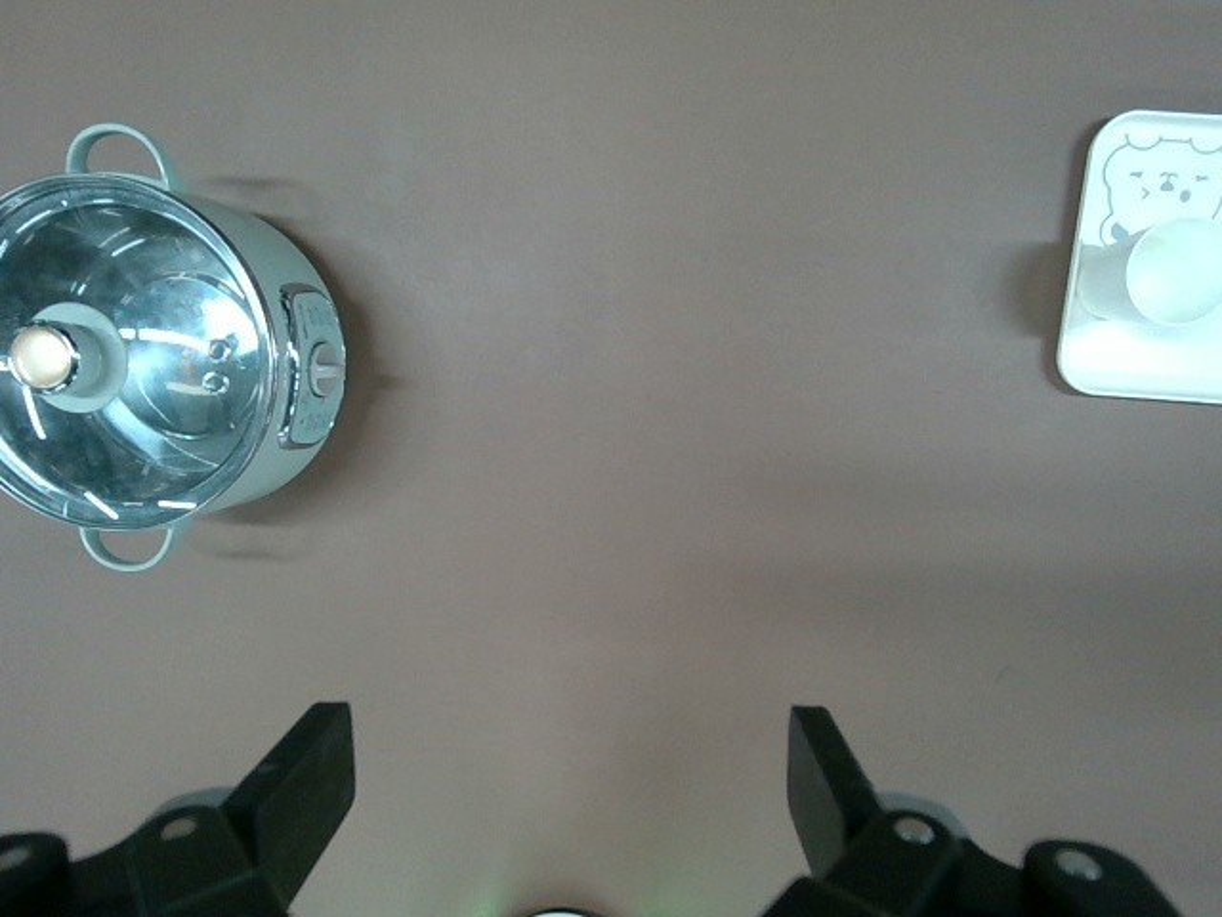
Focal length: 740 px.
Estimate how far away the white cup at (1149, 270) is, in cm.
50.9
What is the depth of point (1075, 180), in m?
0.590
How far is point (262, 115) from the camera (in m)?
0.605
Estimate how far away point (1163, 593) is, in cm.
63.6
